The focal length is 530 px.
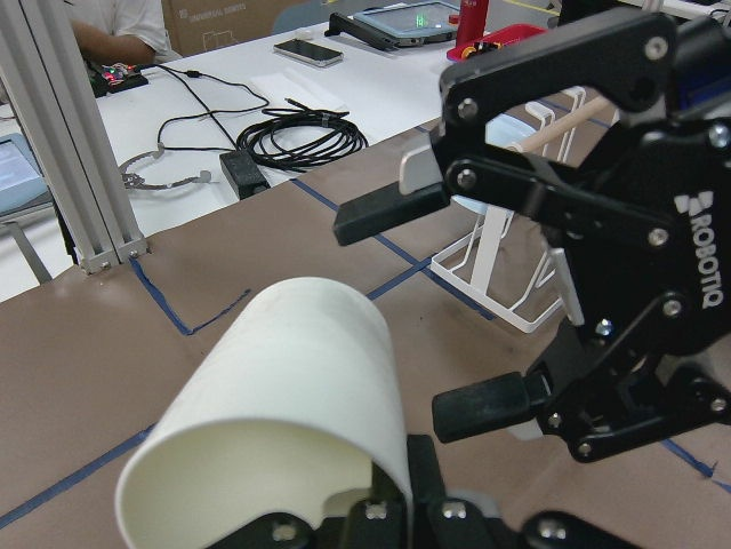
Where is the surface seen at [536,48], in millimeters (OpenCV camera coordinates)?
(46, -62, 144)

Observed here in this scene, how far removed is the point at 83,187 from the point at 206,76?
29.28 inches

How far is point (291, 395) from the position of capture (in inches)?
4.78

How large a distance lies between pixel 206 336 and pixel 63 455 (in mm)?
151

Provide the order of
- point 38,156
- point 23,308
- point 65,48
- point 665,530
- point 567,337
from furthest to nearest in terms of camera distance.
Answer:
point 23,308 → point 38,156 → point 65,48 → point 665,530 → point 567,337

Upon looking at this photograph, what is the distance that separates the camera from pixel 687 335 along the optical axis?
0.578 ft

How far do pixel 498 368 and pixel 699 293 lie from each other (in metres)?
0.33

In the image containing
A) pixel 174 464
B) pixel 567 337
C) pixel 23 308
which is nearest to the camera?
pixel 174 464

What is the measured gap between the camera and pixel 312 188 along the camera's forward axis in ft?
2.31

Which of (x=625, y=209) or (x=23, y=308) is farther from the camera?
(x=23, y=308)

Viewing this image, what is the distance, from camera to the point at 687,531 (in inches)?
15.12

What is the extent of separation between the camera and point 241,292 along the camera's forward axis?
555 millimetres

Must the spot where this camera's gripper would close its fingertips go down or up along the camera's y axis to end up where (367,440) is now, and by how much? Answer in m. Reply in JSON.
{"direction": "up", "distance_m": 0.020}

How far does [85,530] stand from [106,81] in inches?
38.46

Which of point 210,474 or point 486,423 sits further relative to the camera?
point 486,423

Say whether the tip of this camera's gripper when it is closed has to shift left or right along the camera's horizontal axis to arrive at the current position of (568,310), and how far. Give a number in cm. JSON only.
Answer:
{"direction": "right", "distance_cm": 5.6}

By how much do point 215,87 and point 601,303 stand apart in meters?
1.09

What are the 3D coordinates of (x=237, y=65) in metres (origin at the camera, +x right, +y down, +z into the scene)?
(-0.296, -0.475, 1.195)

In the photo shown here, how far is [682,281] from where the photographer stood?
16.7 centimetres

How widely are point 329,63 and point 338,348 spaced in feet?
3.87

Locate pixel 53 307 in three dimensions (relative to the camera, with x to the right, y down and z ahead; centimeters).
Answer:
(-31.7, 3.1, 53.2)

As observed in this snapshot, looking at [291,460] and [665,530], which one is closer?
[291,460]

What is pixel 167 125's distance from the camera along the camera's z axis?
0.98 meters

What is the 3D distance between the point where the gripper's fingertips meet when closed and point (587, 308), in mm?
79

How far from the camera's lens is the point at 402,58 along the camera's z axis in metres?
1.25

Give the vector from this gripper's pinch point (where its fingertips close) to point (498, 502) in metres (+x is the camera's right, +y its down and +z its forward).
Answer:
(0.085, 0.112, 0.237)

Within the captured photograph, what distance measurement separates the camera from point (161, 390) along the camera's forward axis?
0.46 metres
